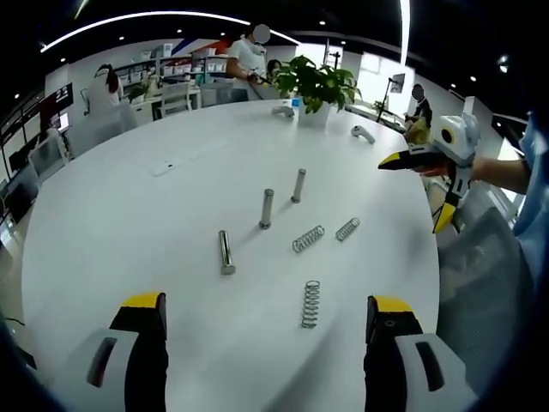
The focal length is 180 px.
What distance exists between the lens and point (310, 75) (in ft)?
1.853

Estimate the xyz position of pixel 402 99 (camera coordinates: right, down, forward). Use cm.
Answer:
(354.4, -304.8, 312.5)

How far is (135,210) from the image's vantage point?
246 mm

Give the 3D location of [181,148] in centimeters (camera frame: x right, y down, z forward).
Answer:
(-24.4, -17.7, 43.4)

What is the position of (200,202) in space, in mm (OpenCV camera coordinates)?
(-112, -16, 276)

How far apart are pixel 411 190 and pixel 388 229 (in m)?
0.260

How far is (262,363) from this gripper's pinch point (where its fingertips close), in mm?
80

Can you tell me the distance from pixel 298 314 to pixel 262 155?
0.363 meters

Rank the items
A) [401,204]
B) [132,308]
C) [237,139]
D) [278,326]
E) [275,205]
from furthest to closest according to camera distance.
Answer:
[237,139]
[401,204]
[275,205]
[278,326]
[132,308]

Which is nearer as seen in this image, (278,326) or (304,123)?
(278,326)

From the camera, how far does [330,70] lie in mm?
544

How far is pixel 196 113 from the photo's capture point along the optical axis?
797 millimetres

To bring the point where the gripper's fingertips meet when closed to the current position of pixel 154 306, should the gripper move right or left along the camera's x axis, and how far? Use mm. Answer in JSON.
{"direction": "left", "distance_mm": 64}

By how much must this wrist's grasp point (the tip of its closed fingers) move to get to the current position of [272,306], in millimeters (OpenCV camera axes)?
(-1, 38, 54)

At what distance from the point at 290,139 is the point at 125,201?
48.7 cm

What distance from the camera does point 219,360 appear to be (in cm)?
12.1

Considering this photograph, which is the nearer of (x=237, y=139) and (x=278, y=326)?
(x=278, y=326)

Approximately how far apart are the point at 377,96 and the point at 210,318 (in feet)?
18.817

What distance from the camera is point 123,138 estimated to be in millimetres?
535

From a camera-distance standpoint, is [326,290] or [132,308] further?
[326,290]

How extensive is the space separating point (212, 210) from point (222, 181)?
0.082m

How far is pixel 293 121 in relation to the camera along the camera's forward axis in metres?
0.759

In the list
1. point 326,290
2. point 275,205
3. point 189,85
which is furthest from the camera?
point 189,85

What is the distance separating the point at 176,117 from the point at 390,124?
301.8 centimetres

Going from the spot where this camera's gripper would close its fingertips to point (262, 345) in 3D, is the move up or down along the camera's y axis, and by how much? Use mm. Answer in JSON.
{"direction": "down", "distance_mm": 66}

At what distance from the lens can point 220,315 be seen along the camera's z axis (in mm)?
156

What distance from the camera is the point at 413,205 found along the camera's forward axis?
1.134 ft
